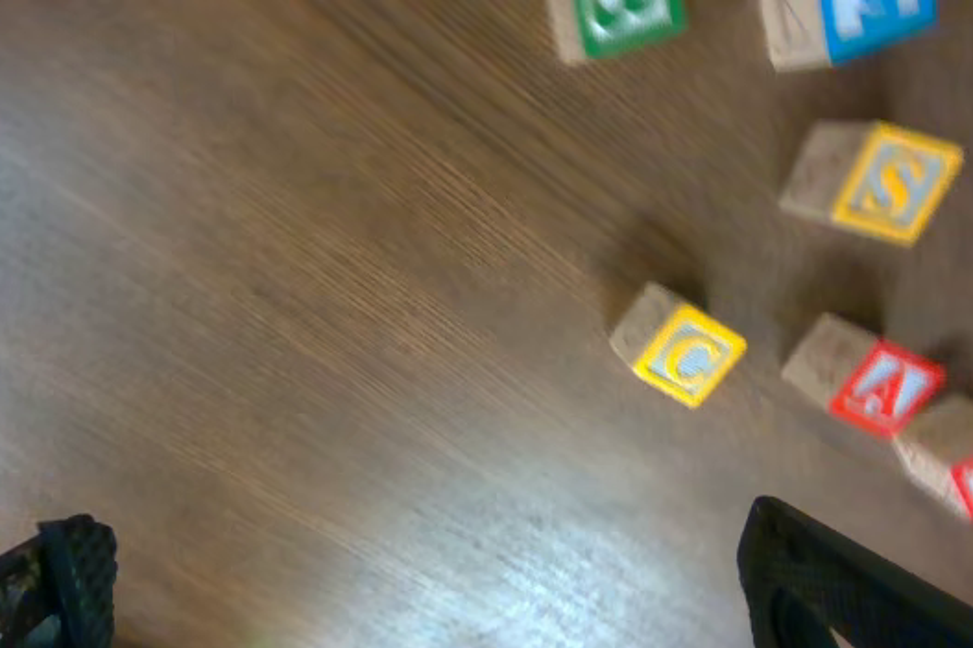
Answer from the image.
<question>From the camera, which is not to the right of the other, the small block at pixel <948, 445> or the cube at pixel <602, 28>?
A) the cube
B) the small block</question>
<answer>A</answer>
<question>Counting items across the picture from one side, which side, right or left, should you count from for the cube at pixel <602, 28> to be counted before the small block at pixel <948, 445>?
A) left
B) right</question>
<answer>A</answer>
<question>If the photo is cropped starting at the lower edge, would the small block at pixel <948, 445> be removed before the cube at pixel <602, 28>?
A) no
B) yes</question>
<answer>B</answer>
